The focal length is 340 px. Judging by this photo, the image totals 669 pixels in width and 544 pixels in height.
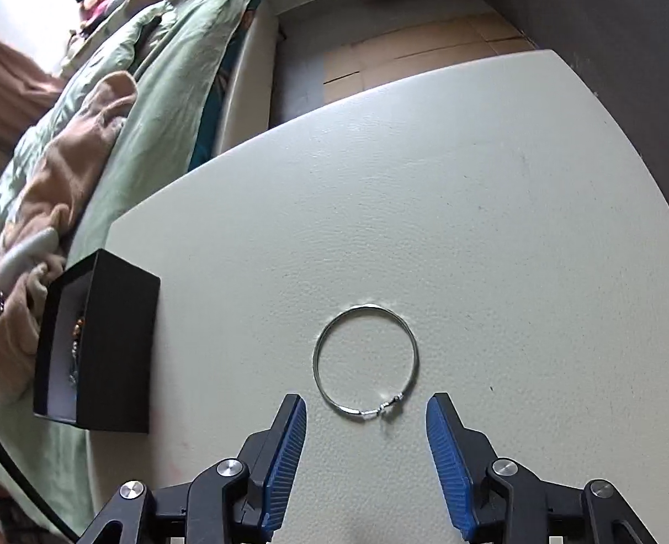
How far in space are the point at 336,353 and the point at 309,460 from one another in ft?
0.176

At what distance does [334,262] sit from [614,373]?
5.71 inches

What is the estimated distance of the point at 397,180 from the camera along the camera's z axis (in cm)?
18.1

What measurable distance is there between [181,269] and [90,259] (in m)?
0.072

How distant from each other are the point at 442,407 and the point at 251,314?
0.121 m

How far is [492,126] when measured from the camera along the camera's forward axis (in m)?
0.169

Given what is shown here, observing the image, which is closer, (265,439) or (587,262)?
(265,439)

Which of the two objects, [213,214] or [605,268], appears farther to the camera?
[213,214]

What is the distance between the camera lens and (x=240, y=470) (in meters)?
0.071

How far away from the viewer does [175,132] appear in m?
0.468

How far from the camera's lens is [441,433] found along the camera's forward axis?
9.1 cm

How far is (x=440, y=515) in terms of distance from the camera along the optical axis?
0.109 metres

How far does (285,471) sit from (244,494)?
14 millimetres

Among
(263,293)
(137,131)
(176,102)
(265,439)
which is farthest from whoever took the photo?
(176,102)

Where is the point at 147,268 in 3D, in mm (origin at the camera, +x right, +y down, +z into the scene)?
(-154, -8, 251)

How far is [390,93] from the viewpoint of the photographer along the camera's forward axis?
0.696 ft

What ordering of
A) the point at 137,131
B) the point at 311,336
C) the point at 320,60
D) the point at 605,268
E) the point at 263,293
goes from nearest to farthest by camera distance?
the point at 605,268 → the point at 311,336 → the point at 263,293 → the point at 137,131 → the point at 320,60

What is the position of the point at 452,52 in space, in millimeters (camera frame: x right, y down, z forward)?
(341, -699, 850)

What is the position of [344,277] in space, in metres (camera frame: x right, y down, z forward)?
(0.005, 0.003, 0.171)

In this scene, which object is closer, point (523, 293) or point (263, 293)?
point (523, 293)

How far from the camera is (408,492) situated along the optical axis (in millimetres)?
119

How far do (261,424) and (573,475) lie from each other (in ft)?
0.492

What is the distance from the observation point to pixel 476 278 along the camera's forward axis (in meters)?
0.143
